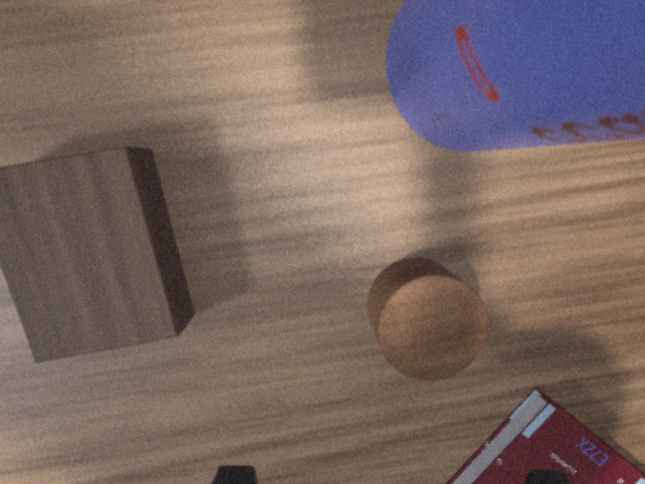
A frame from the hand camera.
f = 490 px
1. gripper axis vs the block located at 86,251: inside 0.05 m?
no
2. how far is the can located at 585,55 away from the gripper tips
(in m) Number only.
0.093
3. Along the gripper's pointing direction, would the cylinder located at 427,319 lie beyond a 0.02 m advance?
yes
